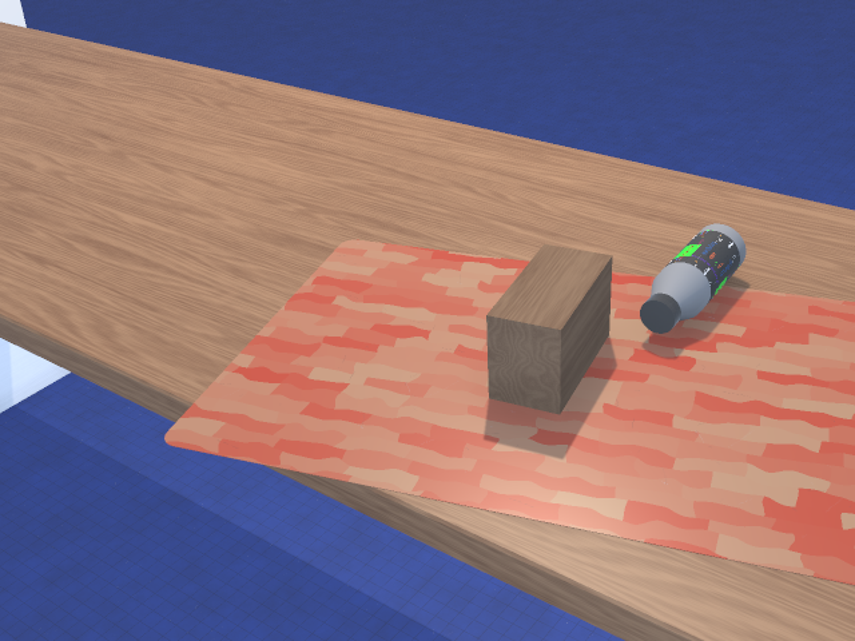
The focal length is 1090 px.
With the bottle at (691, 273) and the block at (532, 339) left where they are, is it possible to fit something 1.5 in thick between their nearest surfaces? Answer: no
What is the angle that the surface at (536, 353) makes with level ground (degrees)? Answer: 90
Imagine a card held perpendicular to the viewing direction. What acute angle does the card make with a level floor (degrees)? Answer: 59
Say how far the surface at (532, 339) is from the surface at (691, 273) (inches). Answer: 7.1
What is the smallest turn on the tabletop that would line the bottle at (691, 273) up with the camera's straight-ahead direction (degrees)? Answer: 36
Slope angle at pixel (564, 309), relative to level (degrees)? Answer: 1
